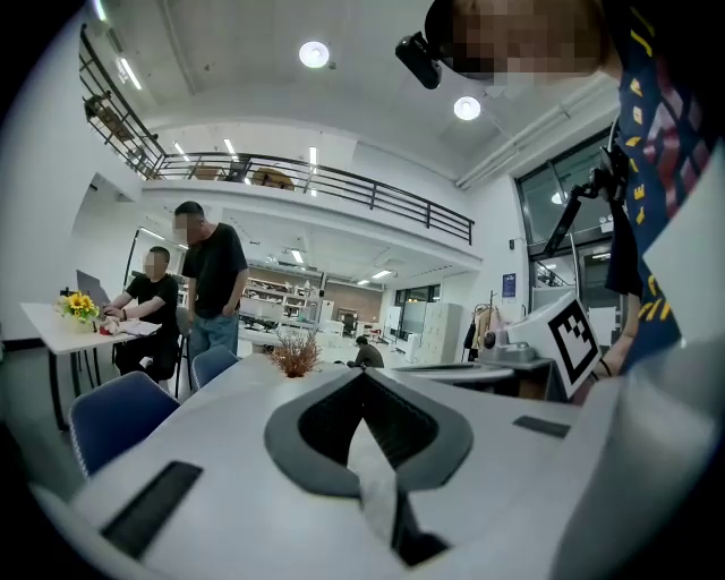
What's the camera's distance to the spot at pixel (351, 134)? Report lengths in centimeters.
295.8 centimeters
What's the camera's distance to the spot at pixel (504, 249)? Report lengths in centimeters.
274.5 centimeters
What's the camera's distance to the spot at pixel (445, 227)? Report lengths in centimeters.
340.1 centimeters
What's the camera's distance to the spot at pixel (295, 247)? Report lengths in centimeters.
425.8 centimeters
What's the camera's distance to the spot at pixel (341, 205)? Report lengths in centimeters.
260.4 centimeters
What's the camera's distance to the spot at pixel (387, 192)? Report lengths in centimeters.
313.3 centimeters
